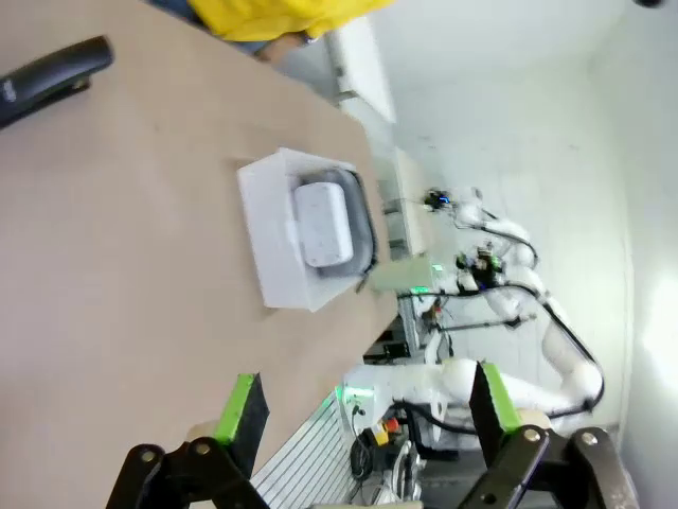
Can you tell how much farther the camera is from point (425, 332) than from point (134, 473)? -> about 7.2 feet
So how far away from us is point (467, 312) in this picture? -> about 11.2 feet
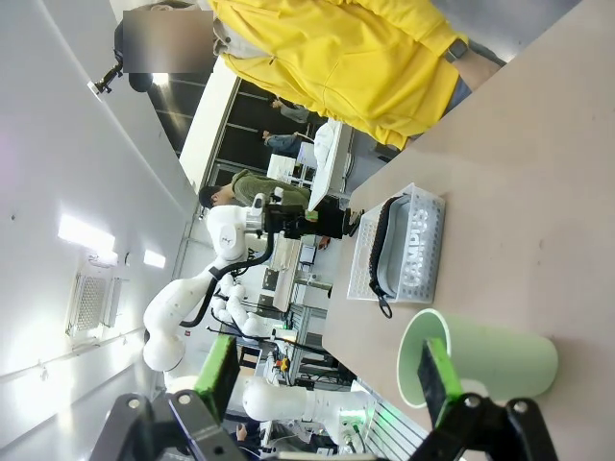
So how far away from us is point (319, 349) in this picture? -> about 7.8 feet
